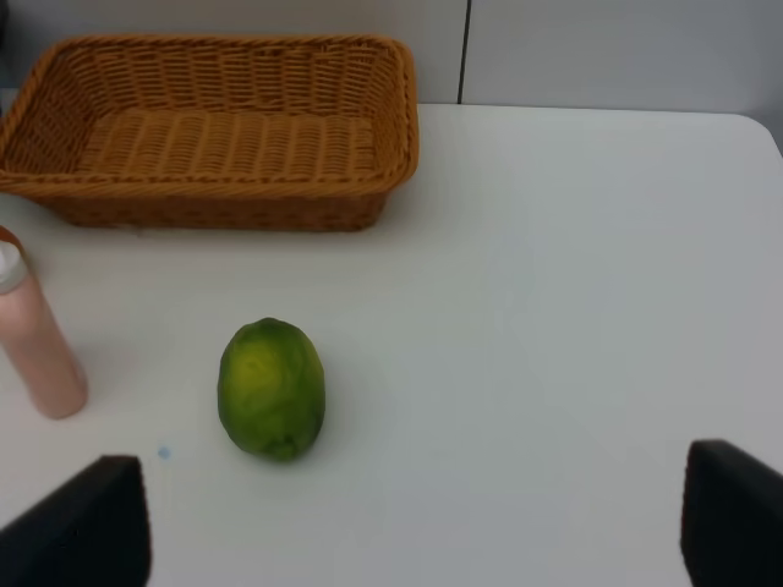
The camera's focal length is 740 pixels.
The width across the green lime @ (273, 389) works out to 2 inches.
